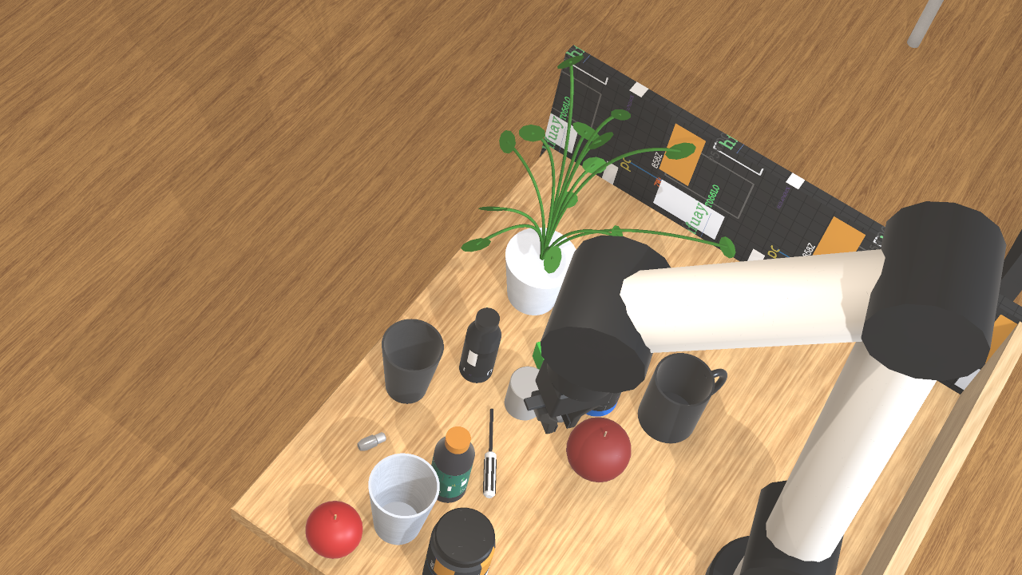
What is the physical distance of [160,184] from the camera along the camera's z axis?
274.3 centimetres

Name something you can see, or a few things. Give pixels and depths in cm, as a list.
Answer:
- cylinder [520,391]: 183.5 cm
- mug [682,388]: 191.1 cm

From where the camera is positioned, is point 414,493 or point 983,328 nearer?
point 983,328

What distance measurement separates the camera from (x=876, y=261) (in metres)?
1.24

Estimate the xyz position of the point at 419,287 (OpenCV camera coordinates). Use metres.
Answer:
(-0.170, 0.001, 2.697)

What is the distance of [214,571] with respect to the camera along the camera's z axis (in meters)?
2.34

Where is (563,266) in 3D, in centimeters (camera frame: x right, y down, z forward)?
(6.9, -2.8, 191.2)

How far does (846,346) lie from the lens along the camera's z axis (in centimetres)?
201.3

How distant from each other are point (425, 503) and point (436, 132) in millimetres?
1297

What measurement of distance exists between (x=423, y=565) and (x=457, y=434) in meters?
0.17

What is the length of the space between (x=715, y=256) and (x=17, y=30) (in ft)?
5.24

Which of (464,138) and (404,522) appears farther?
(464,138)

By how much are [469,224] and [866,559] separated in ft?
3.90

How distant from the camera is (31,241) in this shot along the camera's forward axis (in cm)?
263.4

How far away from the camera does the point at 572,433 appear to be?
1.82 metres

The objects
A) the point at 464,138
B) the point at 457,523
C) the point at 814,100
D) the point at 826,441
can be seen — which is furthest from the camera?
the point at 814,100

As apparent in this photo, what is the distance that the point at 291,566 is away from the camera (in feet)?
7.75

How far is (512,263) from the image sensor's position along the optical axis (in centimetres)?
190.3
